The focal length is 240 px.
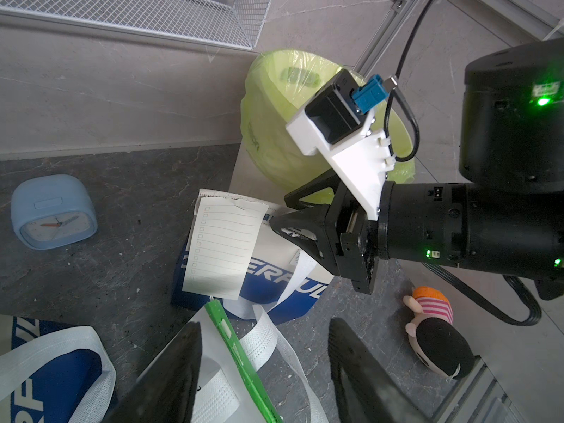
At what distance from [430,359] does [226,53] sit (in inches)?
27.94

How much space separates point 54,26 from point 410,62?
742 millimetres

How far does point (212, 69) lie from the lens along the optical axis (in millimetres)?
488

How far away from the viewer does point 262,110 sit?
30.5 cm

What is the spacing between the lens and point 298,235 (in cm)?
23.7

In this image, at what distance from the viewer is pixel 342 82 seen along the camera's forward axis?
150 millimetres

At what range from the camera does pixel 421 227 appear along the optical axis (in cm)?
17.1

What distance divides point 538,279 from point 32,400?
1.209 ft

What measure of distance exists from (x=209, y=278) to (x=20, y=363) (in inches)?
6.52

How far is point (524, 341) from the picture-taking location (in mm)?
567

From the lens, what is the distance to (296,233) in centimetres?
23.8

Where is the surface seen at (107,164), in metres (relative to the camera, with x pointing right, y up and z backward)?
(-0.371, 0.094, -0.471)

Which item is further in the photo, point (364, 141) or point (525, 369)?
point (525, 369)

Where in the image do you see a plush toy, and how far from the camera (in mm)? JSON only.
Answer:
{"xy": [436, 329], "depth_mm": 523}

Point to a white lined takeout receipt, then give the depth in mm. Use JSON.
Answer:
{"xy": [225, 245], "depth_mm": 269}

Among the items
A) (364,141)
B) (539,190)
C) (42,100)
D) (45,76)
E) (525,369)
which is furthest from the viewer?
(525,369)

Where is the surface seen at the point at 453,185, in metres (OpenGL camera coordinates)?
(0.117, 0.017, -0.172)

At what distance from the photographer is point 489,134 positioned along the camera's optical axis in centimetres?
12.9

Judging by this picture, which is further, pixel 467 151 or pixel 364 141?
pixel 364 141
